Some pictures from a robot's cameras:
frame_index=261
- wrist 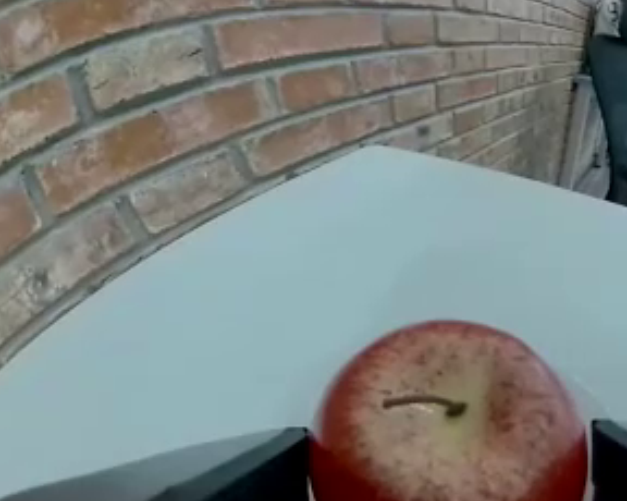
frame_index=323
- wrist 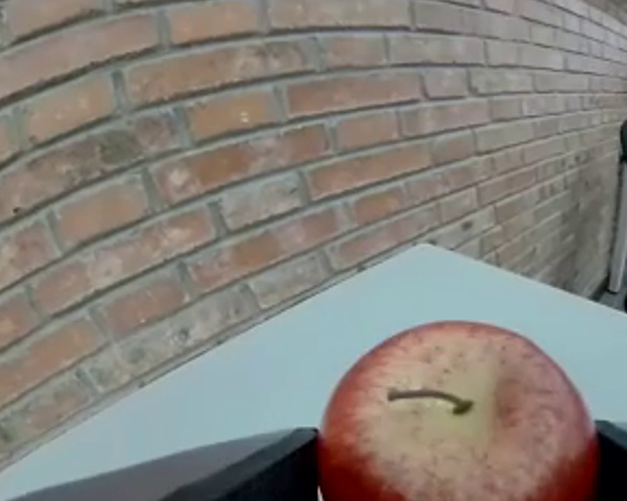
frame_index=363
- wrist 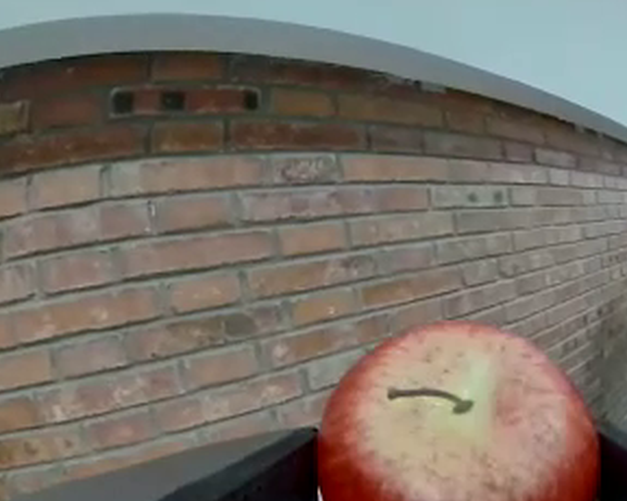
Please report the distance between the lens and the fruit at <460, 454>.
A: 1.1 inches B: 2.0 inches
B
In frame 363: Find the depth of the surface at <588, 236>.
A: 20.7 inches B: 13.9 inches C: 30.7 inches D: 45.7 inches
C
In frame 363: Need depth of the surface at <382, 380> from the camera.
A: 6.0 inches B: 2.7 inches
B
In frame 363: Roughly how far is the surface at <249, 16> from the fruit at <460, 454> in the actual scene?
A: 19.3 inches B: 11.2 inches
A
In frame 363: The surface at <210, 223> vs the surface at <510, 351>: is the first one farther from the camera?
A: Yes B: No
A
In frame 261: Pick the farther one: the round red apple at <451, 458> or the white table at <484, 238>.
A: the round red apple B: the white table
B
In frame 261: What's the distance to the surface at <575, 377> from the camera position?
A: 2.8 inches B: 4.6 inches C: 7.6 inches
B
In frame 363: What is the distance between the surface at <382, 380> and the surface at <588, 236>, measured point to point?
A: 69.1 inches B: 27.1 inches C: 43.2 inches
C
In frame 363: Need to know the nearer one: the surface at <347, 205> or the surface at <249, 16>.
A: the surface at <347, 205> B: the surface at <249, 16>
B
